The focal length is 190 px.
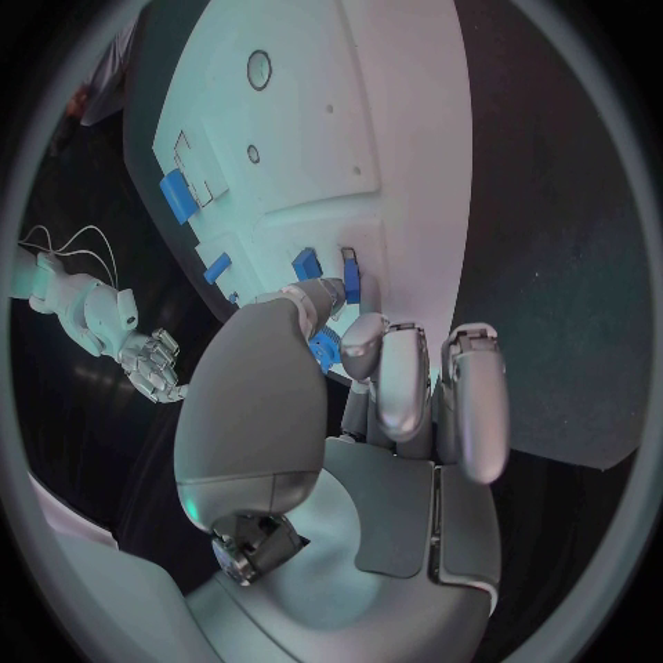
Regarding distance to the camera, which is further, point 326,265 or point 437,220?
point 326,265

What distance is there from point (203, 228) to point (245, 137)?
7.57 inches

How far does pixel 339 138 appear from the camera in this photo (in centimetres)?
8.1

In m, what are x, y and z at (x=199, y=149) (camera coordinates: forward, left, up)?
(0.125, 0.136, 0.148)

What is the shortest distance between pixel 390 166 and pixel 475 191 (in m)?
0.048

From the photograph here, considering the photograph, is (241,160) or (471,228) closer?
(471,228)

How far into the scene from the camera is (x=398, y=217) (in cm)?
10.2

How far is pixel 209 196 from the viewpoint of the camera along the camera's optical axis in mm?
145

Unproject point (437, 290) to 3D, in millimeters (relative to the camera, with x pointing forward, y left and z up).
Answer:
(120, -73, 24)

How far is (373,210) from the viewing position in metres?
0.107

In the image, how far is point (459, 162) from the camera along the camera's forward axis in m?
0.065

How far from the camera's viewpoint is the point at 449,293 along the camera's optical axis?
0.116 metres

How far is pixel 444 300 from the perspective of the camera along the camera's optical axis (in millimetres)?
122

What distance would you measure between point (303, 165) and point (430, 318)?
0.129 meters

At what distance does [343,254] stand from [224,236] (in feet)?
0.562

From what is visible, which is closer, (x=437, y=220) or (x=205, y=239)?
(x=437, y=220)

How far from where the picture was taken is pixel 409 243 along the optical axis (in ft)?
0.360

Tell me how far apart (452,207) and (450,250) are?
0.022 meters

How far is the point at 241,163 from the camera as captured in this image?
4.74 inches

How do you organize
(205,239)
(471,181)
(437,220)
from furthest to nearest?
(205,239)
(437,220)
(471,181)

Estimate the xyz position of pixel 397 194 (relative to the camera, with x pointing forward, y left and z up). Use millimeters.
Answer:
(93, -36, 64)

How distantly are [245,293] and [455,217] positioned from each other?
0.277 meters

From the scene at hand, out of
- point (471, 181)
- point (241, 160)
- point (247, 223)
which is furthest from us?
point (247, 223)
